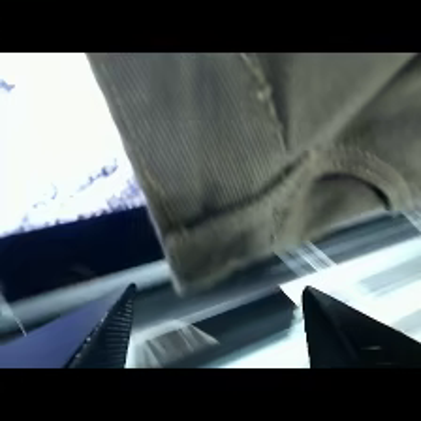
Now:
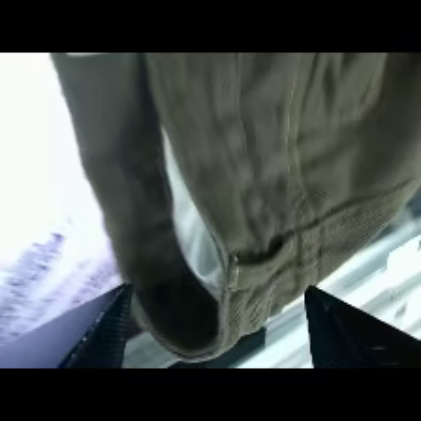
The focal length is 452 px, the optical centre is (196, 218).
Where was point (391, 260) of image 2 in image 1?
out of view
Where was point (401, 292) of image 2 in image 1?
out of view
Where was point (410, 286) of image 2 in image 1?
out of view
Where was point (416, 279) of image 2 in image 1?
out of view
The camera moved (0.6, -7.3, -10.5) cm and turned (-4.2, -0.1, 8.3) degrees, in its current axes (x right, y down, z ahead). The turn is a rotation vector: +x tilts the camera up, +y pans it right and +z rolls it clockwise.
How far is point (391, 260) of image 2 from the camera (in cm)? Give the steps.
Match in image 1: out of view, so can't triangulate
Depth ≈ 48.1 cm
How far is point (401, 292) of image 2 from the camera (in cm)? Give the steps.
Match in image 1: out of view, so can't triangulate
Depth ≈ 51.6 cm
